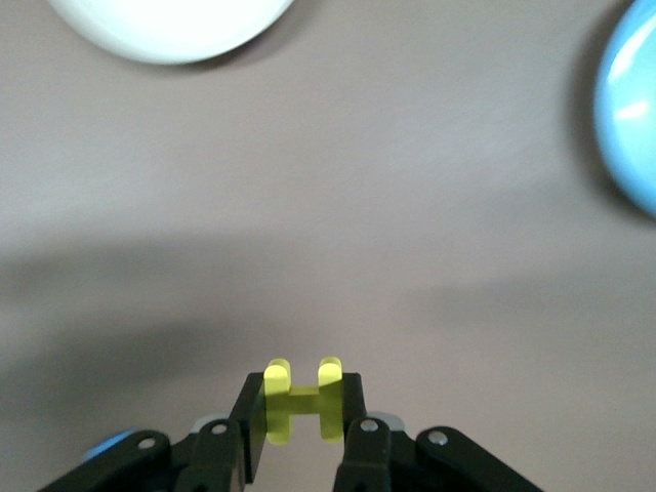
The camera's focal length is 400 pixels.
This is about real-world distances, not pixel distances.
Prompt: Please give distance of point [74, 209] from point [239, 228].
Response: Straight line: 0.134 meters.

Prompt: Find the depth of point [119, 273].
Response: About 0.323 meters from the camera.

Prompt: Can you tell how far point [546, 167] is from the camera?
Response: Depth: 0.312 meters.

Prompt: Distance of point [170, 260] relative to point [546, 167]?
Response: About 0.311 meters apart.

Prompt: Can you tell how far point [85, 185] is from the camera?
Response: Close to 0.313 meters.

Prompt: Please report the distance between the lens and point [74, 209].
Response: About 0.316 meters.

